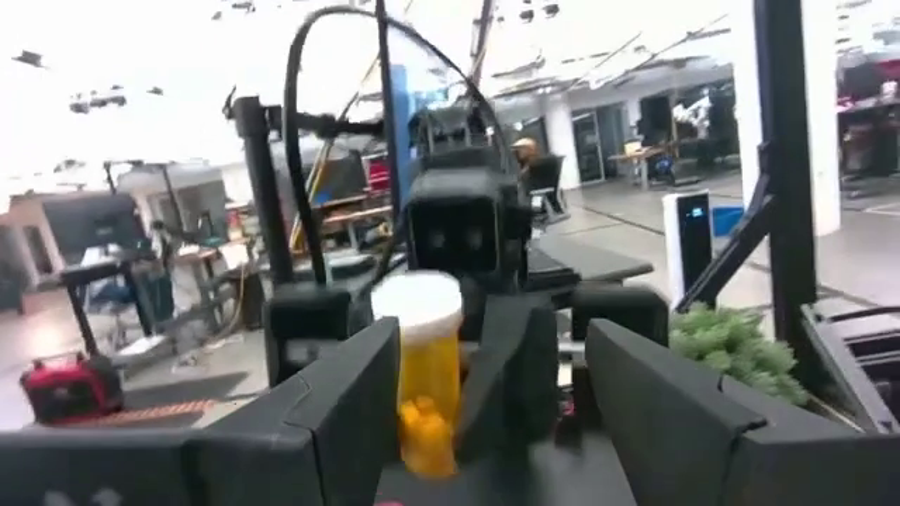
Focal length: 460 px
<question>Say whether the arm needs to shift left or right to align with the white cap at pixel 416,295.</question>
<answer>left</answer>
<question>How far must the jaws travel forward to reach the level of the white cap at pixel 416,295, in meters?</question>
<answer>0.034</answer>
